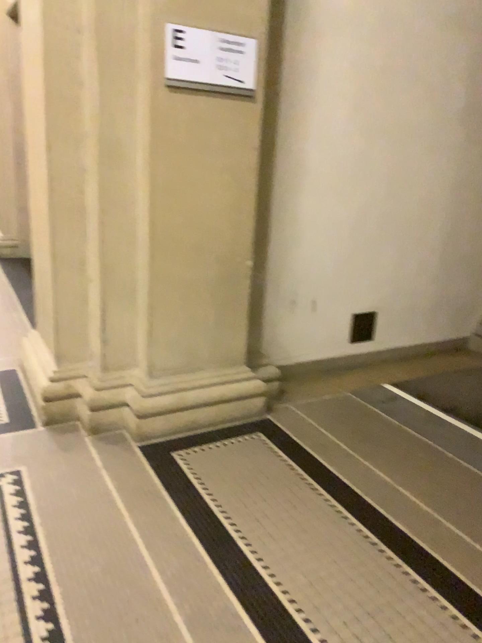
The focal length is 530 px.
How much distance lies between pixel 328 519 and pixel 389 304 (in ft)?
5.98

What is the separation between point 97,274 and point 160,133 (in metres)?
0.71

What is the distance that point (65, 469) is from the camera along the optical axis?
89.1 inches

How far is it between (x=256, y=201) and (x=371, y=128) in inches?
40.4

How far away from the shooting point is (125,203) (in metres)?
2.38

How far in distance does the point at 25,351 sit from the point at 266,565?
219 centimetres

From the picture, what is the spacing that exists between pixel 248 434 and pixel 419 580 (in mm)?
1090

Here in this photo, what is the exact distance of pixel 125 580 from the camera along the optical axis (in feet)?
5.55

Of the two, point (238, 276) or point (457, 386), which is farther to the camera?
point (457, 386)

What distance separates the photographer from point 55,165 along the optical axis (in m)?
2.41

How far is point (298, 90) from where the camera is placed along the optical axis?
279cm

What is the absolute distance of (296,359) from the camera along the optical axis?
3.28 m

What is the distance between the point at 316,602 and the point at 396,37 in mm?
2861

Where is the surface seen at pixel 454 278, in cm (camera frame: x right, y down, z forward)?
(152, -25, 376)

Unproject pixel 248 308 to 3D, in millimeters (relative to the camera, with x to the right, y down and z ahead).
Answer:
(43, -28, 2688)

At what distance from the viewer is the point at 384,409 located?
3.06 meters

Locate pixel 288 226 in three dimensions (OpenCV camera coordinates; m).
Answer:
(0.28, -0.50, 3.00)

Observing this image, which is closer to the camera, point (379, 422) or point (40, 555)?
point (40, 555)

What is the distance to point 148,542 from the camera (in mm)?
1871

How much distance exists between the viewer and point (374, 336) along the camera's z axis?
353cm

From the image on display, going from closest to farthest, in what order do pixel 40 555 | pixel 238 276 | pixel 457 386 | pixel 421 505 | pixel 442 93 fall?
pixel 40 555 < pixel 421 505 < pixel 238 276 < pixel 442 93 < pixel 457 386

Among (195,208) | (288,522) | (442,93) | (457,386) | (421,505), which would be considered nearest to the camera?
(288,522)

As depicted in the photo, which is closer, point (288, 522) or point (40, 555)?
point (40, 555)
